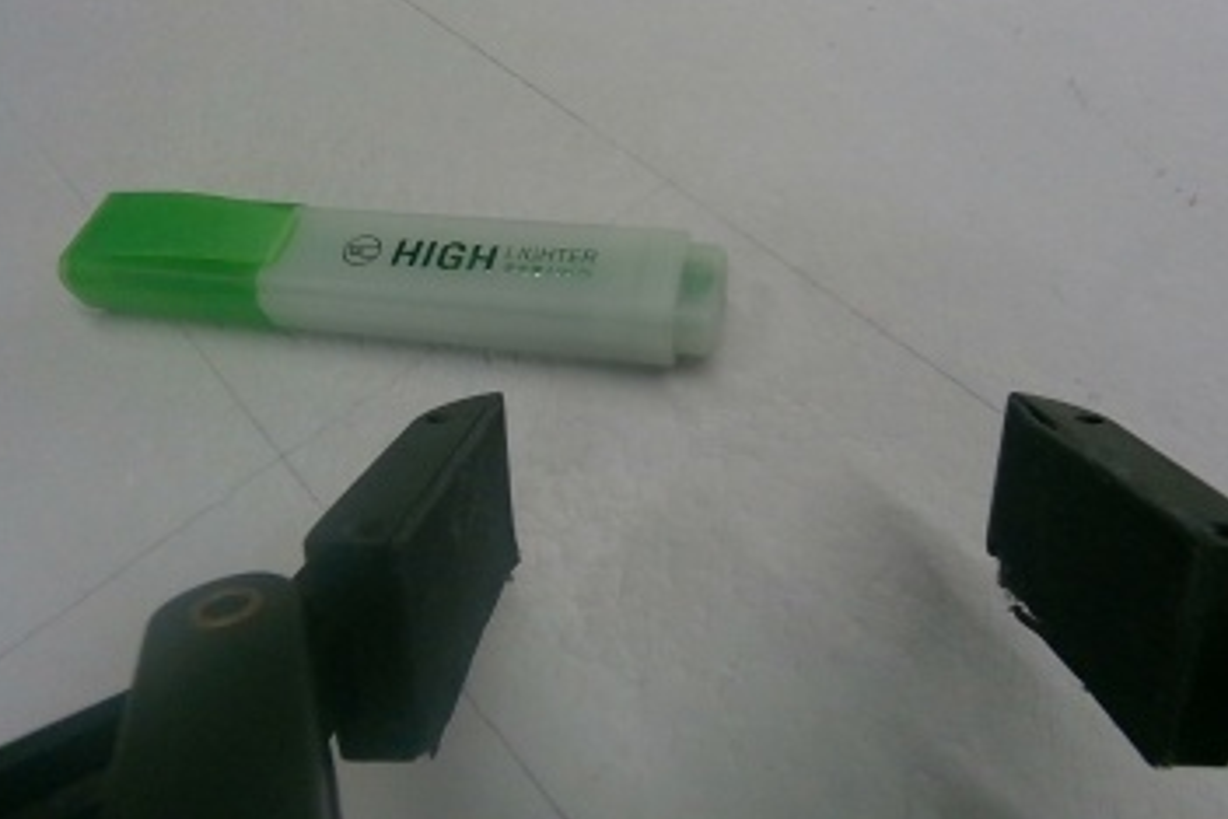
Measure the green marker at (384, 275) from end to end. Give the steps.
True size ≈ 12.2 cm
Edge pixels: (65, 252), (721, 301)
Apparent size = sqrt((721 - 65)^2 + (301 - 252)^2) = 658 px
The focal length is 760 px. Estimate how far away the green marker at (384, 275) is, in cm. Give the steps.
Distance = focal length * true size / apparent size = 760 * 12.2 / 658 = 14.1 cm
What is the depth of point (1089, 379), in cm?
13.9
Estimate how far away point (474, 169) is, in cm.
16.9
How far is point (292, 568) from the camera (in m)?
0.122
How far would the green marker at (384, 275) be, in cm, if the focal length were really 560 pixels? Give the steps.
Distance = focal length * true size / apparent size = 560 * 12.2 / 658 = 10.4 cm
